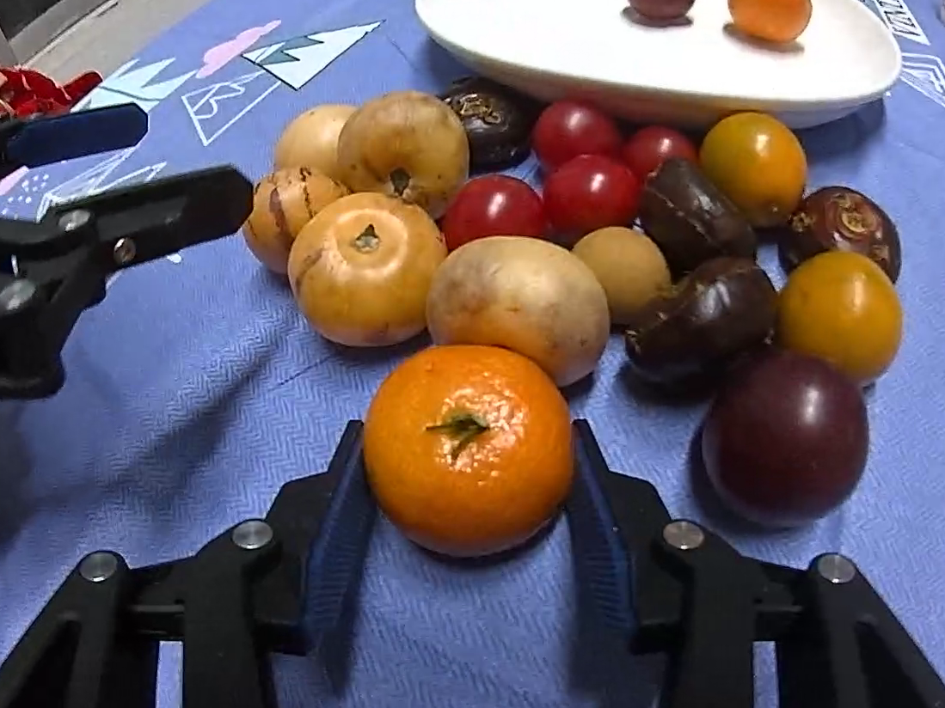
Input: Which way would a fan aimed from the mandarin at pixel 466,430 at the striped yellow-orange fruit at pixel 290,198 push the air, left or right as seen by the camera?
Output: left
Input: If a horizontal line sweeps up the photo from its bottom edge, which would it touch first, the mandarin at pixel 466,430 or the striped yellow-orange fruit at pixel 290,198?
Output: the mandarin
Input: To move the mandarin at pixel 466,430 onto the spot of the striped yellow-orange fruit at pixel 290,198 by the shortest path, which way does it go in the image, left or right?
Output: left
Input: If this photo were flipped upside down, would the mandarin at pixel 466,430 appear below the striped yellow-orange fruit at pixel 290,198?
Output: no
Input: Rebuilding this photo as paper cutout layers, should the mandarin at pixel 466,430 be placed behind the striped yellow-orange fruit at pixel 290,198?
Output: no
